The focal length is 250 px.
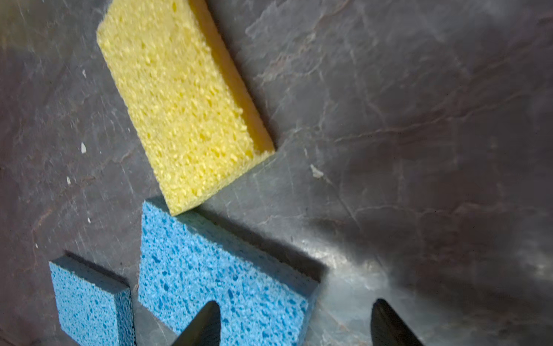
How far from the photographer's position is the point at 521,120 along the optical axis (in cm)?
7.5

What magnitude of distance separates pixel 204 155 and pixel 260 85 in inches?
1.74

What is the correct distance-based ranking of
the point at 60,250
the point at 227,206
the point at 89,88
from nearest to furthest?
the point at 227,206, the point at 89,88, the point at 60,250

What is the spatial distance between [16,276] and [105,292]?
297 mm

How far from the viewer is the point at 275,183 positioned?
0.420 ft

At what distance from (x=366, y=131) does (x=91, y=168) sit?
0.23 m

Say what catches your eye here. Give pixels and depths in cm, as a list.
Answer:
- yellow sponge [179, 91]: 13.4 cm

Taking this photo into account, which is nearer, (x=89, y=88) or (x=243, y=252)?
(x=243, y=252)

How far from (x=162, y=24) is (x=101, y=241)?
19.5cm

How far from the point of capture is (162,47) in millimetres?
136

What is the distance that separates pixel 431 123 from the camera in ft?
0.29

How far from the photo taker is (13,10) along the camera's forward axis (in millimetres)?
259

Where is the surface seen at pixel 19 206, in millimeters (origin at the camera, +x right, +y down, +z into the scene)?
(-324, 40, 337)

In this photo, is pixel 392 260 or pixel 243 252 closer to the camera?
pixel 392 260

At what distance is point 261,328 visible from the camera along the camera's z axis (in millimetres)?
126

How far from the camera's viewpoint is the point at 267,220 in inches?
5.27

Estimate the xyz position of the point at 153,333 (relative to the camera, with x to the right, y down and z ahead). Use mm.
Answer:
(-102, 125, 216)

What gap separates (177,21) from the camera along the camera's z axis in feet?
0.42
